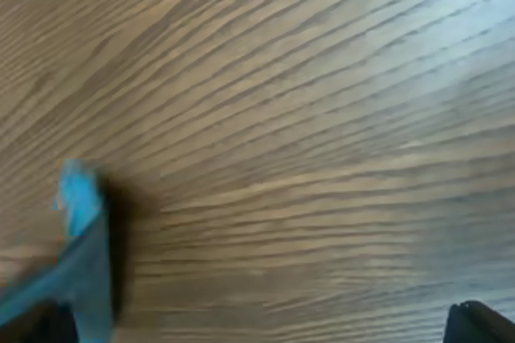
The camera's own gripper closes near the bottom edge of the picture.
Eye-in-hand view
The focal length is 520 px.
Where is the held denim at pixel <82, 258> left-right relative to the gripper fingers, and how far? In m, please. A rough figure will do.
0.13 to the left
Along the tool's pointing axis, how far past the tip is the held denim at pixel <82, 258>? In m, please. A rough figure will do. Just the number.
0.24
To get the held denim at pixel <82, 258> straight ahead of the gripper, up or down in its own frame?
down
